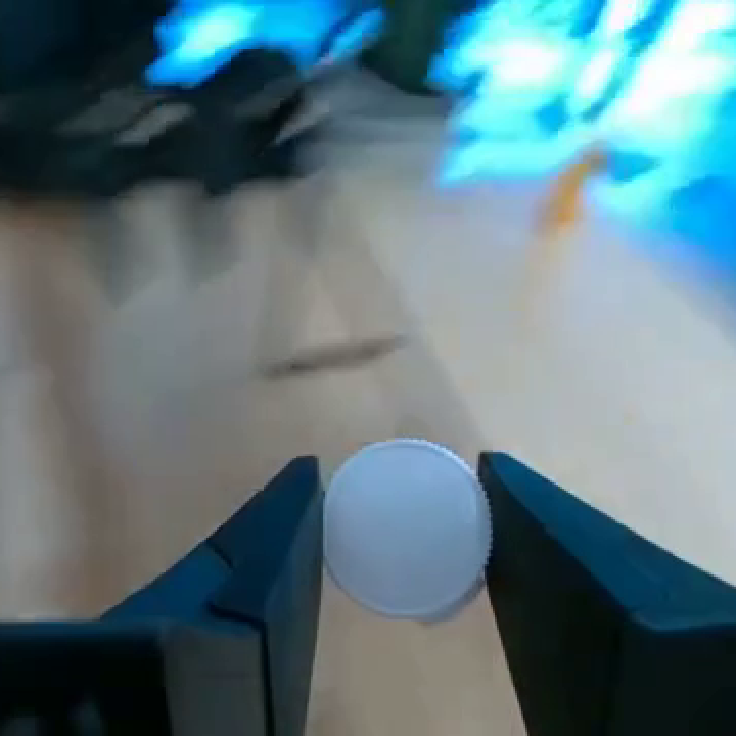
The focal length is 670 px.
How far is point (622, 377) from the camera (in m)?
0.397
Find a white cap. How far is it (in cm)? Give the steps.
Position in the image: (407, 532)
Endpoints: (406, 440), (406, 618)
Apparent size = 618 − 440 = 178 px
Real size ≈ 2.6 cm
Depth = focal length × real size ÷ apparent size = 670 × 2.6 ÷ 178 = 9.8 cm
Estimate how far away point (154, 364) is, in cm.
45.3
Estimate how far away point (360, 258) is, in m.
0.587
